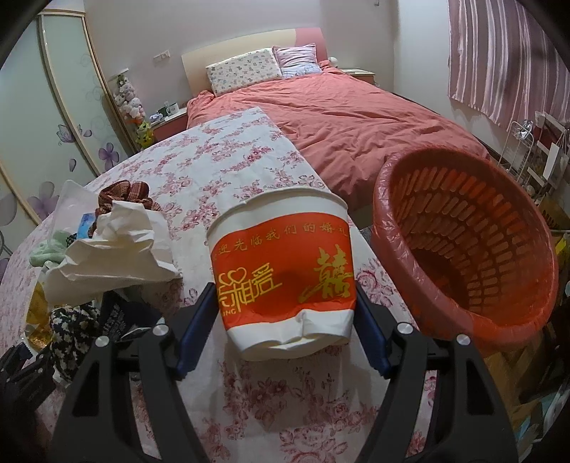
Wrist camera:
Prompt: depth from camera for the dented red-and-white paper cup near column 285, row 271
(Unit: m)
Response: Somewhere near 0.101 m.

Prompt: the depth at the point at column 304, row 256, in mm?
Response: About 102 mm.

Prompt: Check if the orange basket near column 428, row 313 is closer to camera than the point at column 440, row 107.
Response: yep

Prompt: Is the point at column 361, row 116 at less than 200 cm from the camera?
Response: yep

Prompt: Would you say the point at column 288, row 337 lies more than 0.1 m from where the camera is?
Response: nope

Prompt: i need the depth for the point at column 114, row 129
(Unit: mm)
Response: Looks like 1574 mm.

